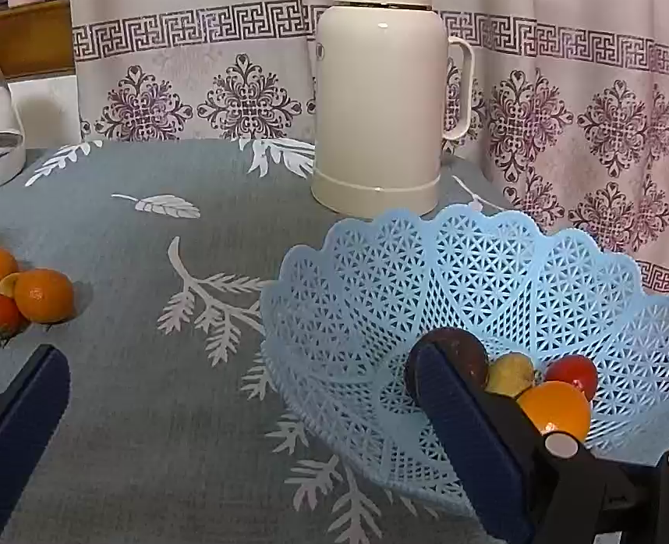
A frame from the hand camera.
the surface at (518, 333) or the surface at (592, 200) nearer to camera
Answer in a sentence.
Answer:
That's the surface at (518, 333).
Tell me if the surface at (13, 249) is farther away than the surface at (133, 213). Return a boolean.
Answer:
false
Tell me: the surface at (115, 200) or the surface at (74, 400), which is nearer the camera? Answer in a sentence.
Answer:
The surface at (74, 400) is the nearer one.
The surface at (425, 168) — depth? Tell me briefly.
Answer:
Close to 42.2 cm.
